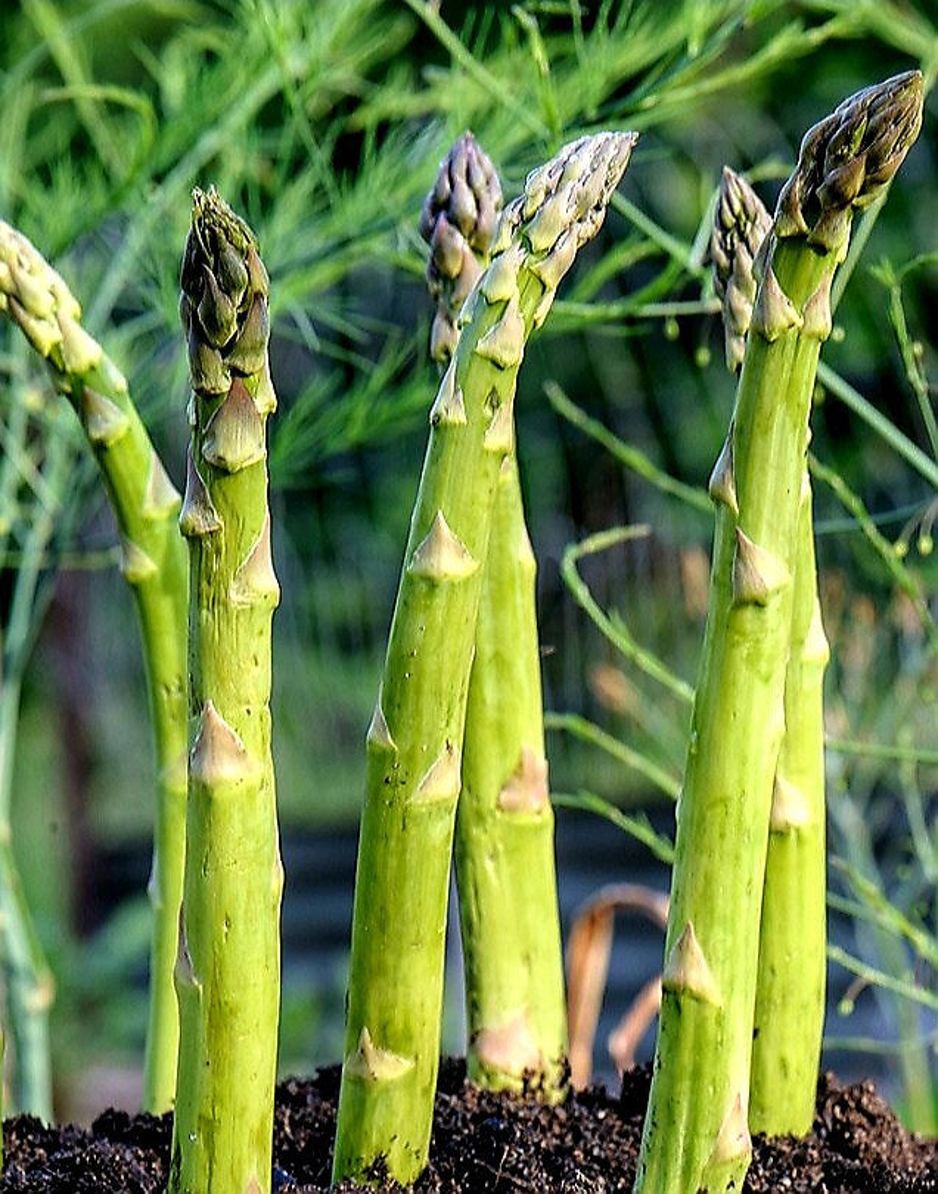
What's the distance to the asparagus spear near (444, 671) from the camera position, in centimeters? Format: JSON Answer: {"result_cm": 43.0}
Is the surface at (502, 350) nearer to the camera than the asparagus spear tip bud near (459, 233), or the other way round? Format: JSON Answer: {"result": "surface at (502, 350)"}
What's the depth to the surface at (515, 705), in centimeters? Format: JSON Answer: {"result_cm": 49.6}
